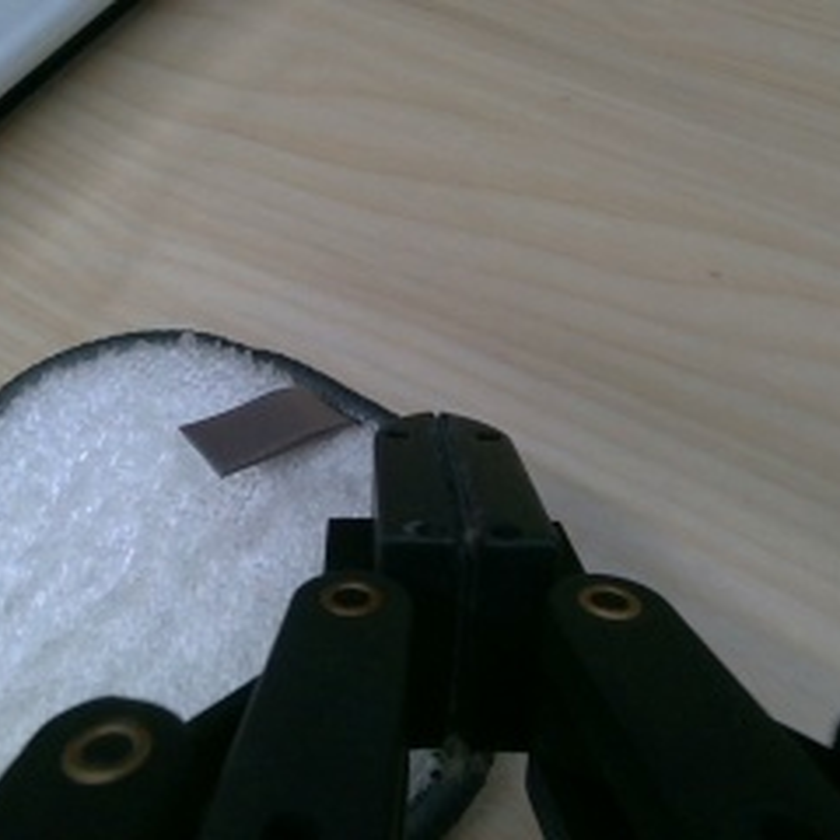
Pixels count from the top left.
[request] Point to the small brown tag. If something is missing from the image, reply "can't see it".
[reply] 260,428
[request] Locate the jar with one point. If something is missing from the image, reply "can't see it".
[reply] can't see it
